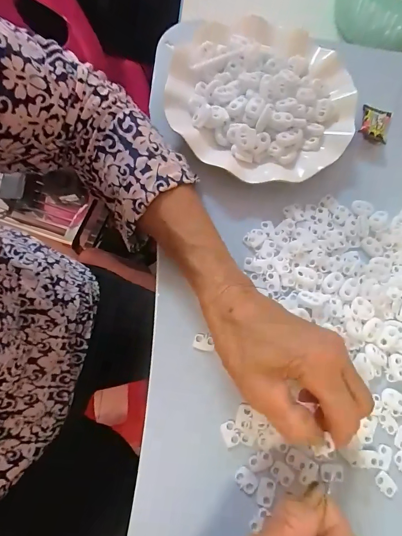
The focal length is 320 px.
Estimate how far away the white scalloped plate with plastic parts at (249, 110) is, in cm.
31.4
